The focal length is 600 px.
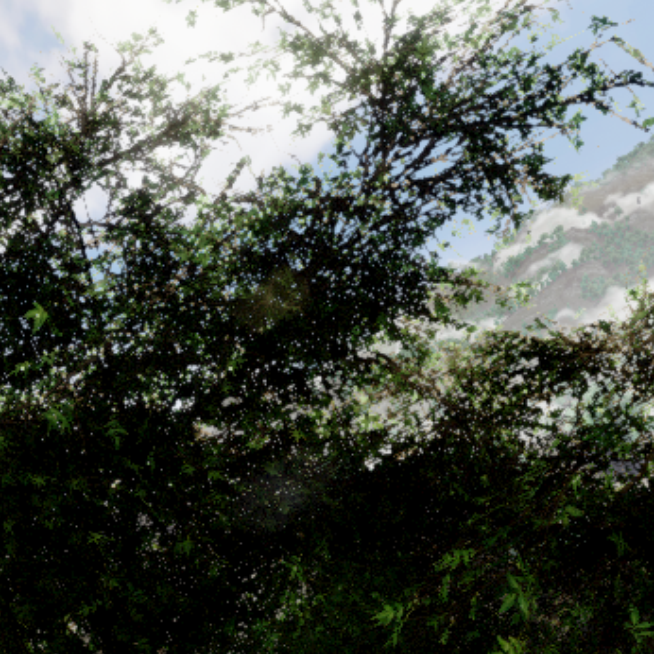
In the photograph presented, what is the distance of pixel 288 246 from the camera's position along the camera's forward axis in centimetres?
335

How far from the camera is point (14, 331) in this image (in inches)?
164

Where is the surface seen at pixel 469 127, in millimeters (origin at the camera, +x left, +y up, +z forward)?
(-816, 1147, 3734)

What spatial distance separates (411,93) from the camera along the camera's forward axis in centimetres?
324

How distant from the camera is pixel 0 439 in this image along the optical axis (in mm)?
2843

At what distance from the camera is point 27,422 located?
305cm

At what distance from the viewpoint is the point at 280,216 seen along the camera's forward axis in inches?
130

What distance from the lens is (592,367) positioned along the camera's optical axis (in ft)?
22.9

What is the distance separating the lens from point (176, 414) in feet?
11.6

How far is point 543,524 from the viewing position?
2588mm

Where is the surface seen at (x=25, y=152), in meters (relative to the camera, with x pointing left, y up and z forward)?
(2.36, 1.35, 4.67)
